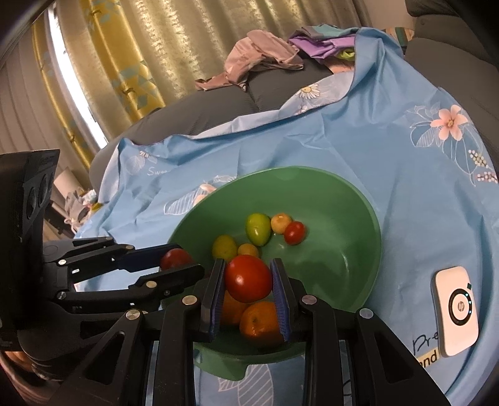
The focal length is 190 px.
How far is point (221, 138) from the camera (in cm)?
54.8
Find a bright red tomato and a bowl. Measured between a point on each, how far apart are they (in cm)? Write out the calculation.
Bright red tomato: at (248, 277), depth ≈ 10.2 cm
Bowl: at (358, 218), depth ≈ 15.1 cm
Offset in the image plane ≈ 10.3 cm
Depth offset = 15.1 - 10.2 = 4.9 cm
Straight-line distance = √(offset in the image plane² + depth offset²) = √(10.3² + 4.9²) = 11.4 cm
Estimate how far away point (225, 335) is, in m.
0.15
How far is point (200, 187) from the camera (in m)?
0.34
